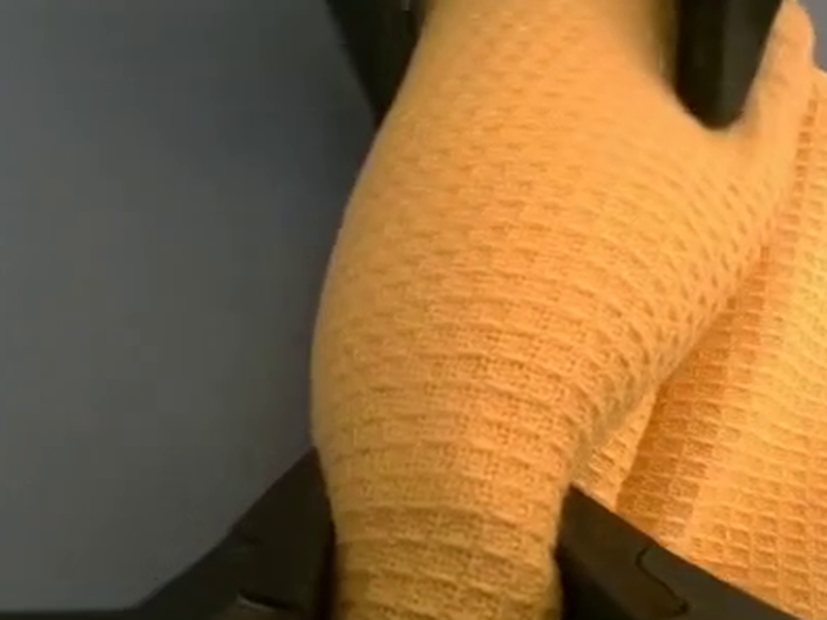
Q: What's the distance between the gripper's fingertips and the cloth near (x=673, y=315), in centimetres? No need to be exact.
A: ~4 cm.
